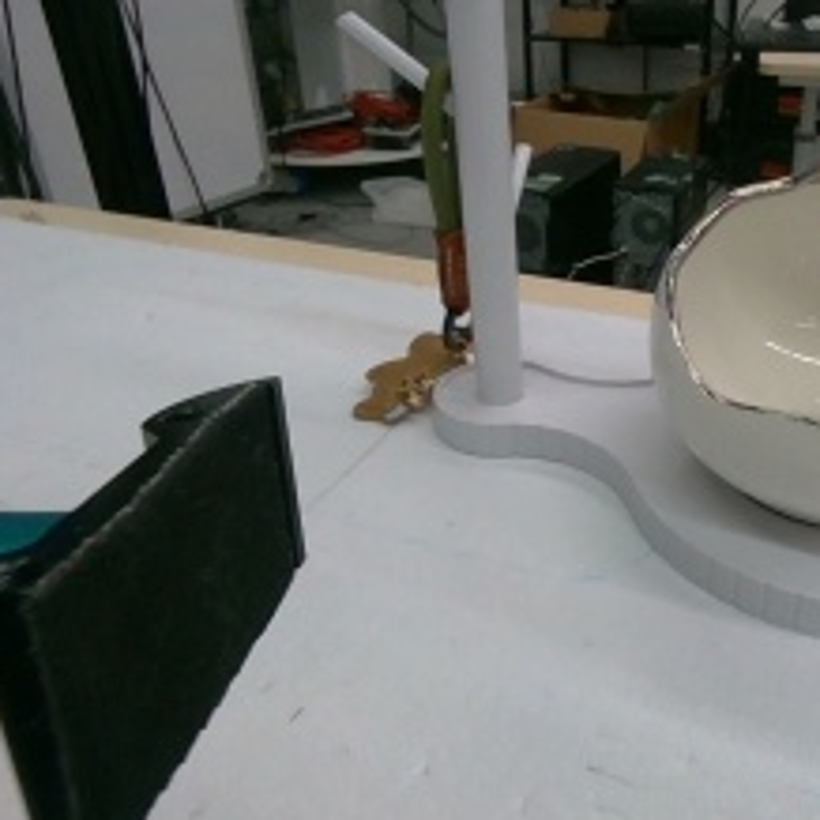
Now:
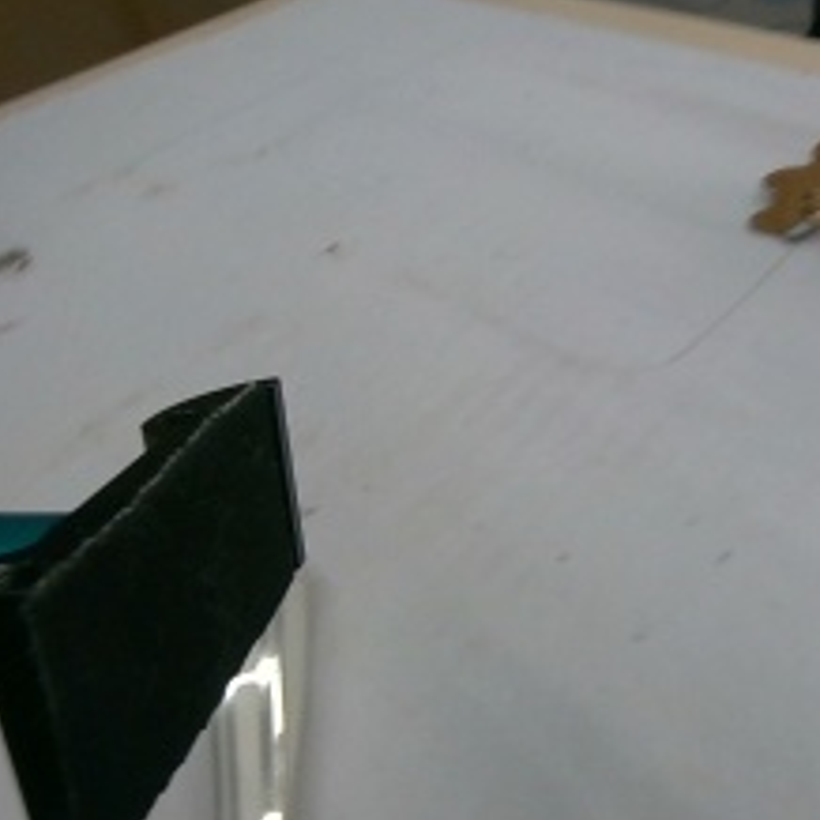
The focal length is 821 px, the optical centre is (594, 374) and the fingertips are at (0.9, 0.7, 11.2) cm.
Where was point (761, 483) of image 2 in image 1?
[341, 639]
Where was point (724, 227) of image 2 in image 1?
[330, 418]
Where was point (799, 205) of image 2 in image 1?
[396, 392]
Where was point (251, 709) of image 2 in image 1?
out of view
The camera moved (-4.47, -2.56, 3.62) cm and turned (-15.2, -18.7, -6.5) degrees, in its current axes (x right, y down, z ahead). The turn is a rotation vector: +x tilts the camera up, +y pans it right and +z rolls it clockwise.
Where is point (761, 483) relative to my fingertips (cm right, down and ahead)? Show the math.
Same point in image 1: (341, 639)
Lens distortion: small
Without the rotation = (341, 639) rotated by (15.2, 18.7, 6.5) degrees = (608, 392)
Shift in x = 608 − 761 = -153 px
Pixels from centre = 608 − 594 = 14 px
Depth = (focal length × move right − pixels from centre × move ahead) ÷ shift = (821 × (-4.47) − 14 × 3.62) ÷ (-153) = (-3669.87 − 50.68) ÷ (-153) = -3720.55 ÷ (-153) = 24.3 cm
Right of the camera = (x − centre x) × depth ÷ focal length = (761 − 594) × 24.3 ÷ 821 = 4.9 cm
Down from the camera = (y − centre y) × depth ÷ focal length = (483 − 374) × 24.3 ÷ 821 = 3.2 cm
From the fingertips = (right, down, depth) − fingertips = (4.9, 3.2, 24.3) − (0.9, 0.7, 11.2) = (4.0, 2.5, 13.1) cm
Between the fingers? no
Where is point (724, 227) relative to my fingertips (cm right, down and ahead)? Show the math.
Same point in image 1: (330, 418)
Lens distortion: small
Without the rotation = (330, 418) rotated by (15.2, 18.7, 6.5) degrees = (614, 185)
Shift in x = 614 − 724 = -110 px
Pixels from centre = 614 − 594 = 20 px
Depth = (focal length × move right − pixels from centre × move ahead) ÷ shift = (821 × (-4.47) − 20 × 3.62) ÷ (-110) = (-3669.87 − 72.4) ÷ (-110) = -3742.27 ÷ (-110) = 34.0 cm
Right of the camera = (x − centre x) × depth ÷ focal length = (724 − 594) × 34.0 ÷ 821 = 5.4 cm
Down from the camera = (y − centre y) × depth ÷ focal length = (227 − 374) × 34.0 ÷ 821 = -6.1 cm
From the fingertips = (right, down, depth) − fingertips = (5.4, -6.1, 34.0) − (0.9, 0.7, 11.2) = (4.5, -6.8, 22.8) cm
Between the fingers? no
